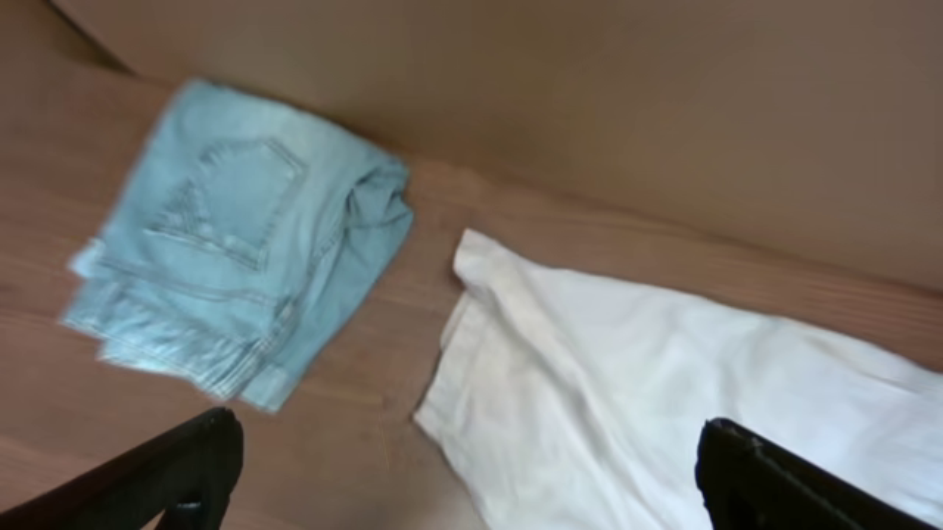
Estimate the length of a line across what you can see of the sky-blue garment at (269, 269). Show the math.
Real span ≈ 23.8 cm
Edge pixels: (126, 188), (349, 315)
Span in the image = √((349 − 126)² + (315 − 188)²) = 257 px
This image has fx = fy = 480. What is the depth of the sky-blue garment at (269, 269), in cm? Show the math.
Depth = focal length × real span / span in the image = 480 × 23.8 / 257 = 44.5 cm
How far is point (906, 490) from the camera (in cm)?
44.0
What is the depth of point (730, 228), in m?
0.489
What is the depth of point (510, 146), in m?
0.457
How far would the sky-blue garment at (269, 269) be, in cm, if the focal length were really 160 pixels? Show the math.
Depth = focal length × real span / span in the image = 160 × 23.8 / 257 = 14.8 cm
